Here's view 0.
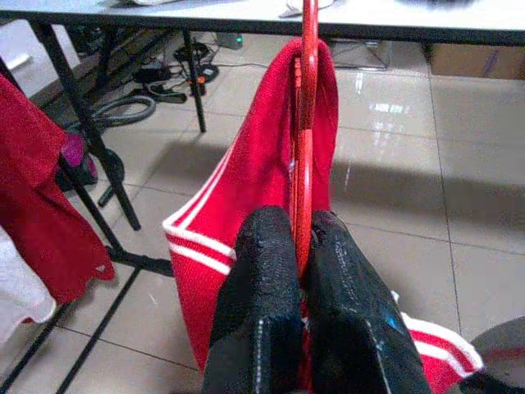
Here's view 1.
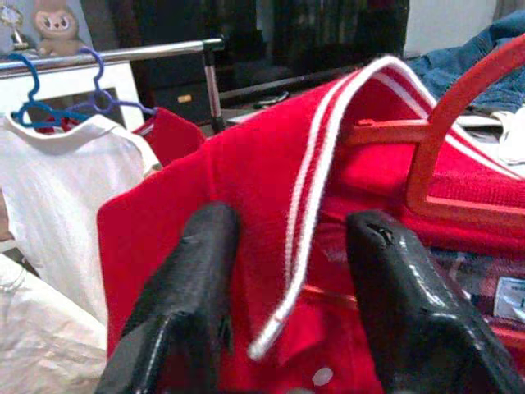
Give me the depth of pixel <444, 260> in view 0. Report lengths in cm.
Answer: 98.7 cm
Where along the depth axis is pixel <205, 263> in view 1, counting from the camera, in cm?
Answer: 7.0 cm
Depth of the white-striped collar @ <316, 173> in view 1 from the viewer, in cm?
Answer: 8.0 cm
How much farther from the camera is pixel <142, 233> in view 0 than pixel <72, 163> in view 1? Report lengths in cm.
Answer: 56.2 cm
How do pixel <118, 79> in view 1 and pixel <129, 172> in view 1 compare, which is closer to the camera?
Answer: pixel <129, 172> in view 1
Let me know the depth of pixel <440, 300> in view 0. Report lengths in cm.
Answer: 91.1 cm
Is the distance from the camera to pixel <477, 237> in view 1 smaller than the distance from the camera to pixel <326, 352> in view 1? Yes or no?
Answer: yes
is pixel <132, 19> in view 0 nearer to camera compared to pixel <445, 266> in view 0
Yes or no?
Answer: yes
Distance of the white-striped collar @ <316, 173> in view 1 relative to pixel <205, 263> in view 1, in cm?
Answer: 3.3 cm
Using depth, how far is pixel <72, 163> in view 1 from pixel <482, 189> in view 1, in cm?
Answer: 61.0 cm
